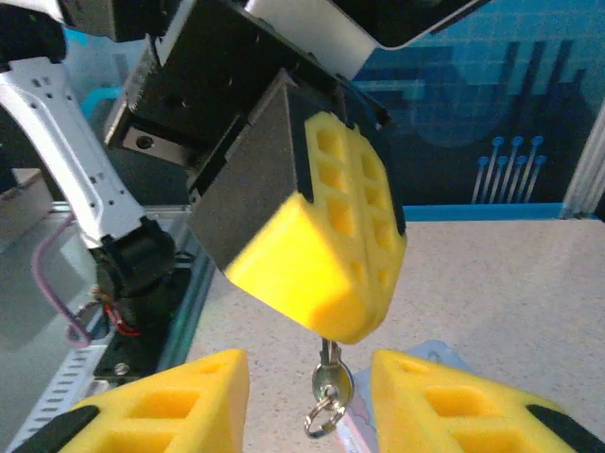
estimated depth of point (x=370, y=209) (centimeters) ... 11.1
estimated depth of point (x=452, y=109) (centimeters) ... 66.9
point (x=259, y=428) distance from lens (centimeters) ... 38.2
